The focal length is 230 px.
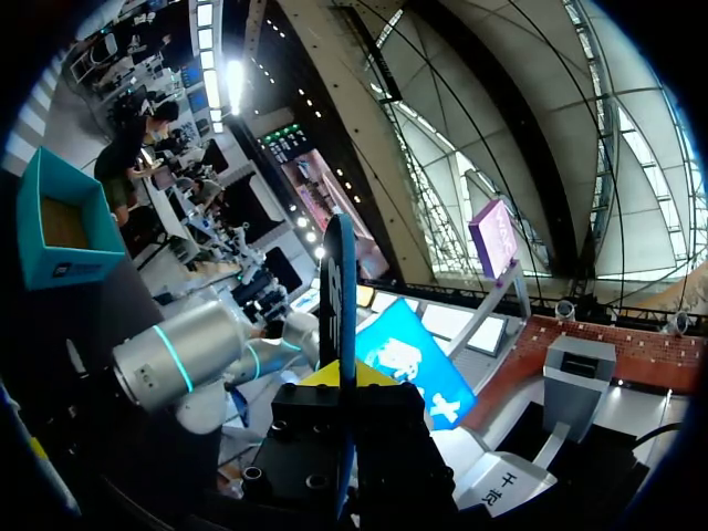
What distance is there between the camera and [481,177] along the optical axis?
3.774m

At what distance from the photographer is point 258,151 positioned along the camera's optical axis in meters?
5.411

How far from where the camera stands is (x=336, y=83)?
4240 mm

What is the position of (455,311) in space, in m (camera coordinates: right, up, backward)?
(1.617, -0.631, -3.381)

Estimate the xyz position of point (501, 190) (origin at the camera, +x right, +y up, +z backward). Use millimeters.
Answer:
(2775, 1487, -3511)

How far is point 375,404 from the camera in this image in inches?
2.86

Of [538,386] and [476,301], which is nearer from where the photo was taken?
[538,386]

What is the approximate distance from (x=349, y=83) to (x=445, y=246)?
4707 mm

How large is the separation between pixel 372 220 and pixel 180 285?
5143 mm

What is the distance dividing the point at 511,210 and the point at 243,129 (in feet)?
21.943

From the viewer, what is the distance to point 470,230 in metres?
1.877

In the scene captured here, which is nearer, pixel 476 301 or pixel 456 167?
pixel 476 301

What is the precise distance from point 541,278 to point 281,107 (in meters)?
7.659

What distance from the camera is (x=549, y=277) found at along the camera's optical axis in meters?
3.241

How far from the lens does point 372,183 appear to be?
565.1cm

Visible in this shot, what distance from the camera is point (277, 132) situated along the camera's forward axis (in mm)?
5481

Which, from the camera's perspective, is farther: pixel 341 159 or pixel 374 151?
pixel 341 159
